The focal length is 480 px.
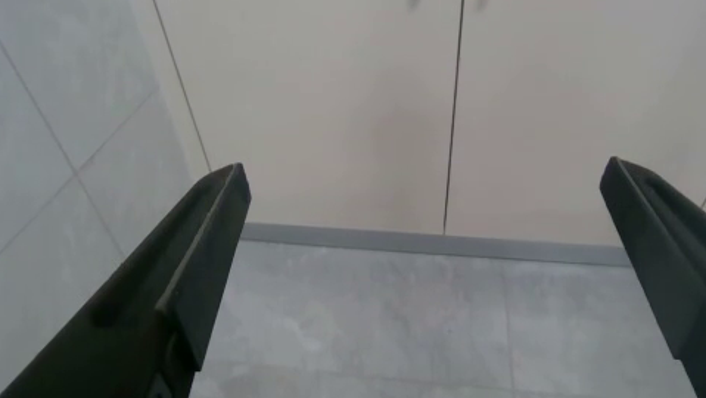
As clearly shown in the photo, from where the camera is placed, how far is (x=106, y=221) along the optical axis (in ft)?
2.092

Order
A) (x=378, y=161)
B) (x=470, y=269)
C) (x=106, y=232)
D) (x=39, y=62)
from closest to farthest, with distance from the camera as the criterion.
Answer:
(x=39, y=62) < (x=106, y=232) < (x=378, y=161) < (x=470, y=269)

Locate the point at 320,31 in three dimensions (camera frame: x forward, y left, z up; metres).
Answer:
(0.644, 0.042, 0.219)

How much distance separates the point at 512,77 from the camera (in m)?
0.644

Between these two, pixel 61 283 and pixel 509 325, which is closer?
pixel 61 283

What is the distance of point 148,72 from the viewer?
0.700 meters

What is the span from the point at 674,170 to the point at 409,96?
1.378ft

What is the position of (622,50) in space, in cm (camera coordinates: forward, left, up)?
(59.3, -34.4, 18.9)

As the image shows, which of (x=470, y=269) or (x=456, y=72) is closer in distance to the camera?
(x=456, y=72)

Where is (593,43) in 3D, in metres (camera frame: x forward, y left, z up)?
(0.593, -0.305, 0.197)

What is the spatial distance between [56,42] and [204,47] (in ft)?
0.610

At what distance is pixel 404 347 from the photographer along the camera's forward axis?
0.850 metres

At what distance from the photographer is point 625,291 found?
89.1 cm

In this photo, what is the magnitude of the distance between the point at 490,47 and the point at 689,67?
25.8 cm

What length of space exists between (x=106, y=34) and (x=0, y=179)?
0.225m

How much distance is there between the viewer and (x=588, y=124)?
674mm

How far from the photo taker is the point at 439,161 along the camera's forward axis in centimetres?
76.4

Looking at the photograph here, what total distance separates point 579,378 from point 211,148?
0.720 metres

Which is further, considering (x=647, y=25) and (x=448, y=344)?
(x=448, y=344)

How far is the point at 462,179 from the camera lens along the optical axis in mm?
783

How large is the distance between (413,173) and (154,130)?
393 millimetres

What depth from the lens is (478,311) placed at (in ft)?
2.907

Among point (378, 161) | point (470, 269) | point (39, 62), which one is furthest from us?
point (470, 269)
